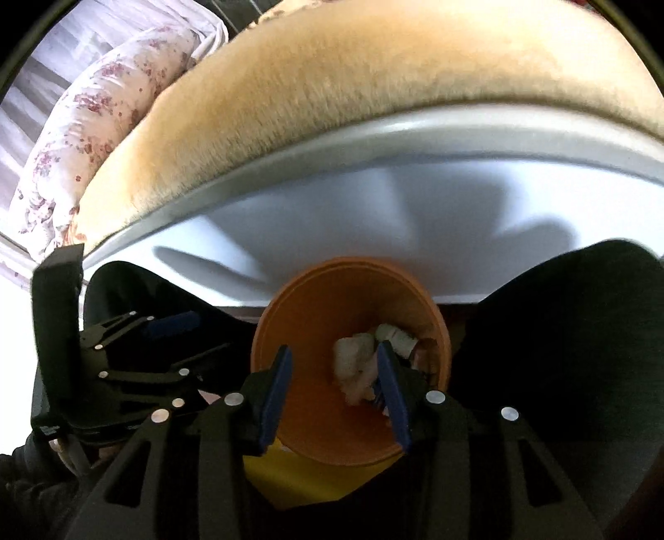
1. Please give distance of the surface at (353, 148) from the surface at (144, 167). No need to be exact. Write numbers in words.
six inches
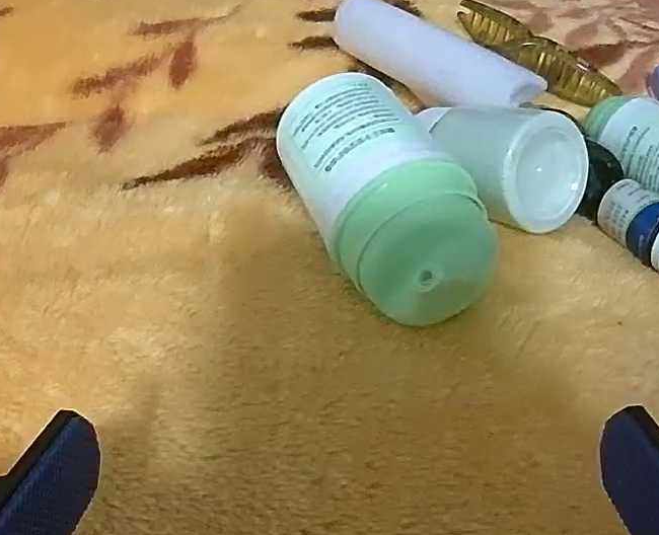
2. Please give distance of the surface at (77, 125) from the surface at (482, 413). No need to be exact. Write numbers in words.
nine inches
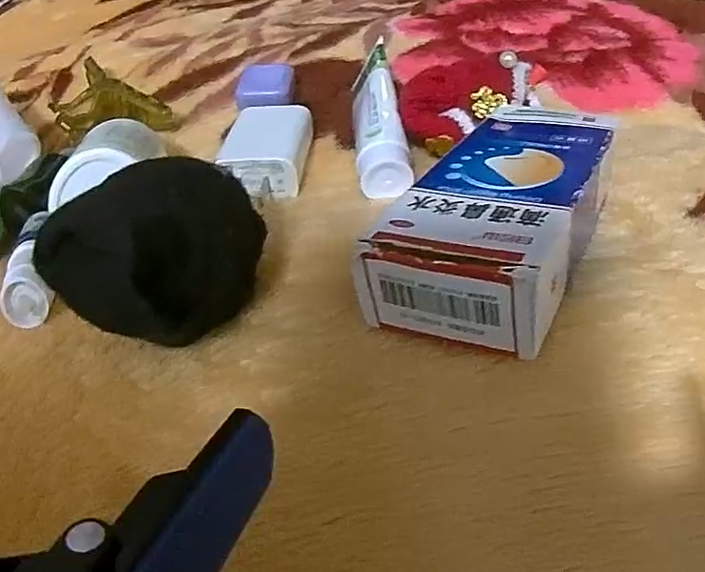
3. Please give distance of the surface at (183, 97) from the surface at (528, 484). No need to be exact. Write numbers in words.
twelve inches
